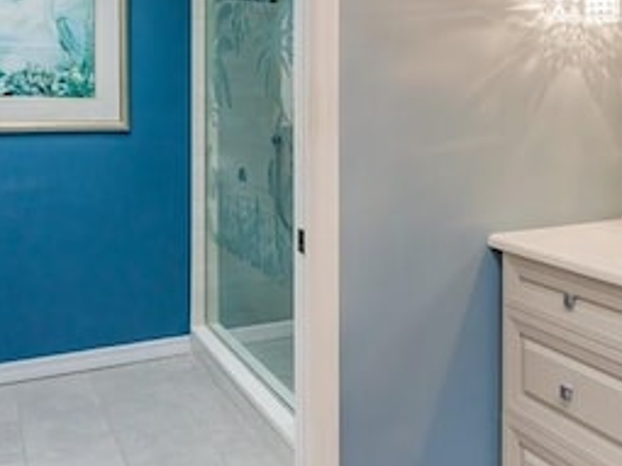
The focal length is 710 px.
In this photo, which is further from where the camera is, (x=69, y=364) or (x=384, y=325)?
(x=69, y=364)

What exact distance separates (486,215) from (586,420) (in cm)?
58

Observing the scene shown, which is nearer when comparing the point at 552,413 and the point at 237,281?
the point at 552,413

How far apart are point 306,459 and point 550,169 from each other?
103 centimetres

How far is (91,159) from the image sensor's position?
137 inches

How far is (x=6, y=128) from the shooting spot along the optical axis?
10.8ft

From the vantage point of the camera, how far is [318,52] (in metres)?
1.68

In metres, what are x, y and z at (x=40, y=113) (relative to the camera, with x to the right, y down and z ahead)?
(-1.20, -0.56, 3.36)

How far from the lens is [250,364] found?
319cm

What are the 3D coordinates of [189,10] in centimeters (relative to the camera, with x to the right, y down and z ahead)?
(-59, -111, 353)

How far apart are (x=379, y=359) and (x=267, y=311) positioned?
122 centimetres

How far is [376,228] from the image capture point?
1.82 meters

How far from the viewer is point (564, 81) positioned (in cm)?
198

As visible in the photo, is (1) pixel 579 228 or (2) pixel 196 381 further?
(2) pixel 196 381

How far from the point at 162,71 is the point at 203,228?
81cm

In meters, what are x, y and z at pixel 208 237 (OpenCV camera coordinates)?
(-0.50, 0.01, 3.74)

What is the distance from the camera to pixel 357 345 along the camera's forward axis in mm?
1834

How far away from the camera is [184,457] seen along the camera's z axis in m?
2.70

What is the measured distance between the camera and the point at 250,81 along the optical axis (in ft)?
10.6

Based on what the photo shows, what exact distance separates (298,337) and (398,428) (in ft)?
1.20

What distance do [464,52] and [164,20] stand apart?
2074 millimetres
